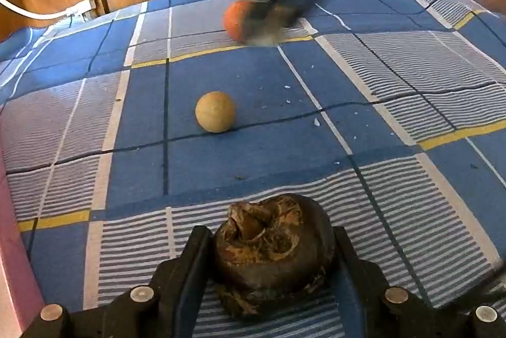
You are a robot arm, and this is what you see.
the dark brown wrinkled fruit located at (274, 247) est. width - 4.0 centimeters
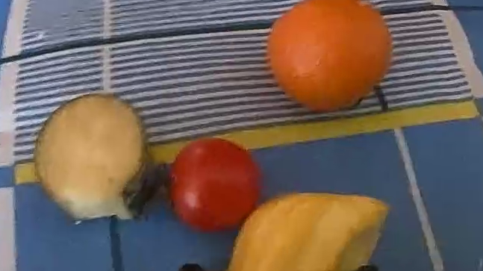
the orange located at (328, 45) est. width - 3.7 centimeters
